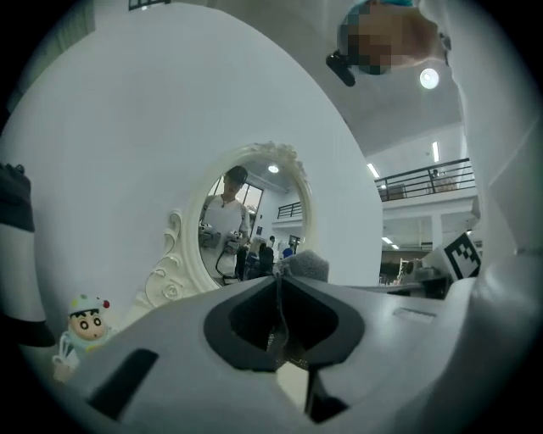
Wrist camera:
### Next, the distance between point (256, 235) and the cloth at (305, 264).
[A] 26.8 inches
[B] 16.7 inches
[B]

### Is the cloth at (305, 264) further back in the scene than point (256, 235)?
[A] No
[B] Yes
[A]

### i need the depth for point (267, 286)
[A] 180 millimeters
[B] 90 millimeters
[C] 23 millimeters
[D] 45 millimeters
[B]

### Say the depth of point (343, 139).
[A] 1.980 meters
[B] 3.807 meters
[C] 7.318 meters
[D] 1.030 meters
[D]

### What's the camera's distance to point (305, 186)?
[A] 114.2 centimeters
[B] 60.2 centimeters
[B]

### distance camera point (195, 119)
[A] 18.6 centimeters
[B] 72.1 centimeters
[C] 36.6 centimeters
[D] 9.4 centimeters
[C]

